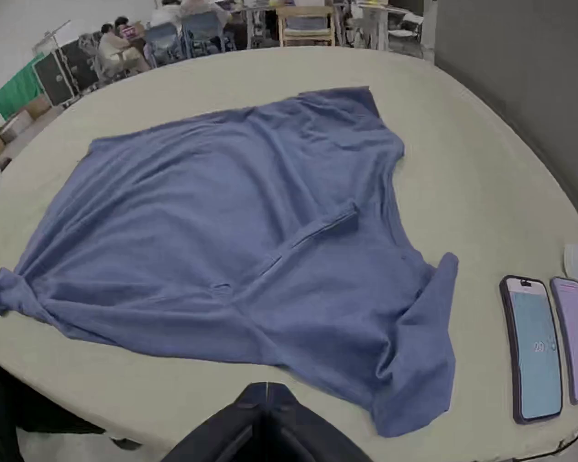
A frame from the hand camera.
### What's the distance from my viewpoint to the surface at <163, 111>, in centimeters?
about 61.1 centimeters

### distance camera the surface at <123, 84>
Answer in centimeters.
about 108.8 centimeters

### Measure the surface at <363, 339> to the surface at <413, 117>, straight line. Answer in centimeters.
about 49.5 centimeters

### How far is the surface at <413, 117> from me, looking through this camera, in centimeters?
about 49.6 centimeters

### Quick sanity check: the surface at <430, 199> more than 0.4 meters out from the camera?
no

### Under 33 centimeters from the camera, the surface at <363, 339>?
yes

